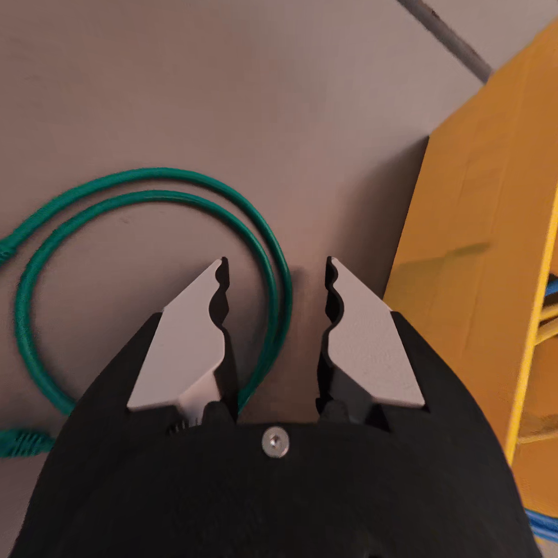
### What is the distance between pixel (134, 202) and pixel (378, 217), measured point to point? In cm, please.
approximately 18.1 cm

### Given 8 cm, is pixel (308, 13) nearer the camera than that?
no

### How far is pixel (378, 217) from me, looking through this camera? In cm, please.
approximately 19.7 cm

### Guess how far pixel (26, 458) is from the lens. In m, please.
approximately 0.127 m

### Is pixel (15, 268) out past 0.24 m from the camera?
no

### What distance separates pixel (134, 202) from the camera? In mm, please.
approximately 146 mm

